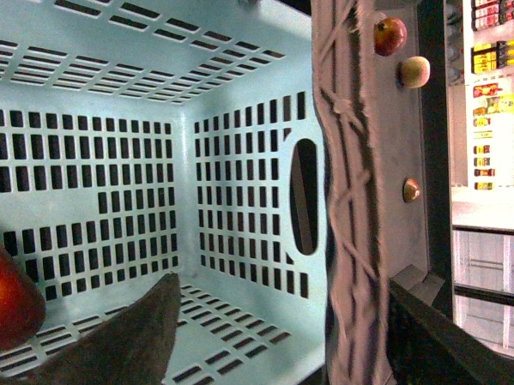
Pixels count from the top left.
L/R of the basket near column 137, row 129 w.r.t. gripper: Left.
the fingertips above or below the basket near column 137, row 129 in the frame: Below.
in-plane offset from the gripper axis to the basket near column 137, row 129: 11.3 cm left and 3.6 cm down.
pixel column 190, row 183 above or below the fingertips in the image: Above.
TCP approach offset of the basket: 27.2 cm.
